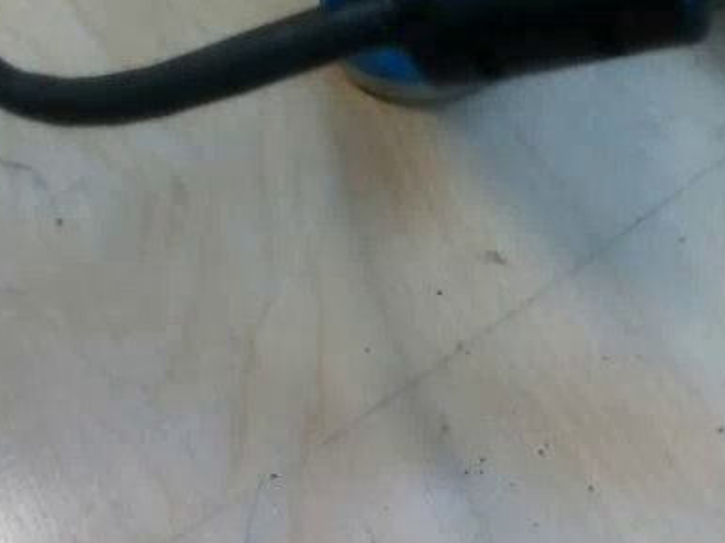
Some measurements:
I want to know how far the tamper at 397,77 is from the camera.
26.1cm, roughly.
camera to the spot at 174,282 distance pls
25.0cm, roughly.
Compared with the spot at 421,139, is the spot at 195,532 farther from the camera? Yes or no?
no
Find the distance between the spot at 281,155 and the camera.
About 26.4cm.
